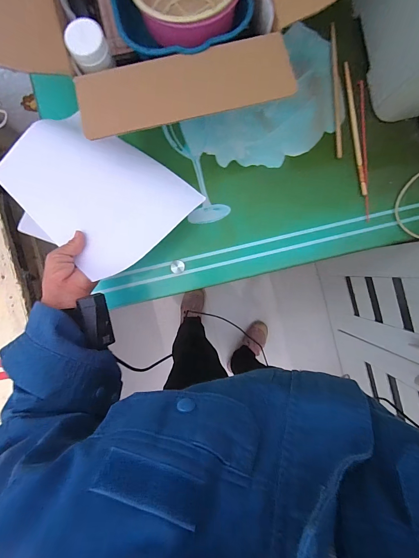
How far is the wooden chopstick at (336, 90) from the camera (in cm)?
52.3
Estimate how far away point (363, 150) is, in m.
0.53
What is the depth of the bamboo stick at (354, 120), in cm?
52.7
